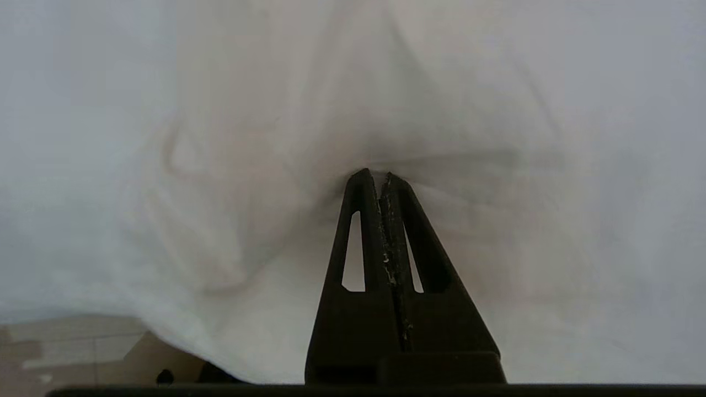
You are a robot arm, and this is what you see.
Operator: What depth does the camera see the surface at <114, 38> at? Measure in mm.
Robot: Roughly 125 millimeters
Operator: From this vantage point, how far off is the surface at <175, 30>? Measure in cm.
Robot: Roughly 12.5 centimeters
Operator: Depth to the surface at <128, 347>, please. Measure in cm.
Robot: Roughly 71.8 centimeters
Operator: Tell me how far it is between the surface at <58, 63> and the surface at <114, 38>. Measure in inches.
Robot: Roughly 0.9 inches
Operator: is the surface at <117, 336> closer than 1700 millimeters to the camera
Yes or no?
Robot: Yes
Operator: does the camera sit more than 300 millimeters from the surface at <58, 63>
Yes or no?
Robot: No
